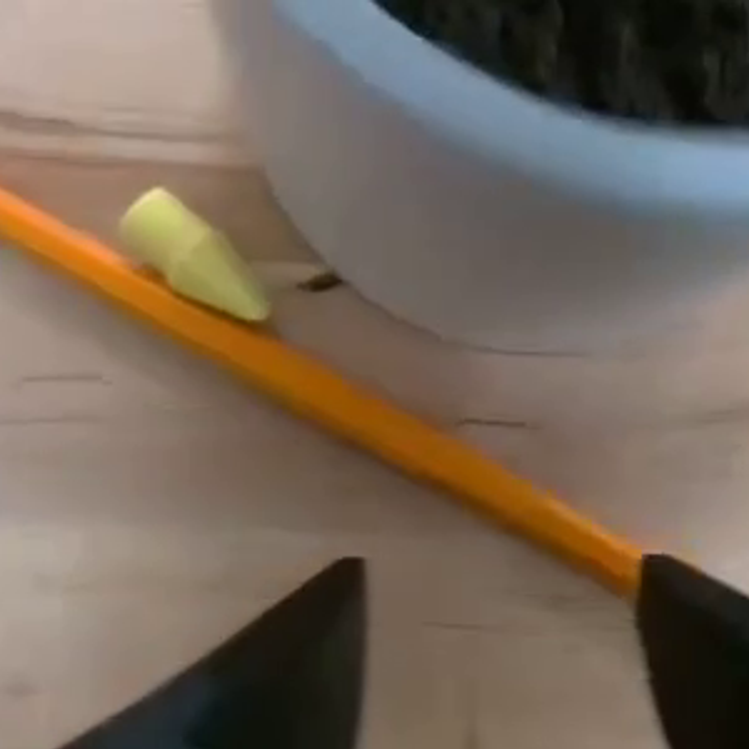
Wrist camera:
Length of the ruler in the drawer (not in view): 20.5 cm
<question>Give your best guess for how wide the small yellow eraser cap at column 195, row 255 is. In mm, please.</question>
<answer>11</answer>
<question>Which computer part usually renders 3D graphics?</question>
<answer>The GPU</answer>
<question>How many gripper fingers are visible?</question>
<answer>Two gripper fingers are visible.</answer>
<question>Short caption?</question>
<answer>Tabletop close-up from a gripper camera</answer>
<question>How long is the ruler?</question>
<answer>20.5 cm</answer>
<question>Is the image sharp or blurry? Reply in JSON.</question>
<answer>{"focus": "blurry"}</answer>
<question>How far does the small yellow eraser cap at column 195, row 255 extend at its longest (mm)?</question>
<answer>27</answer>
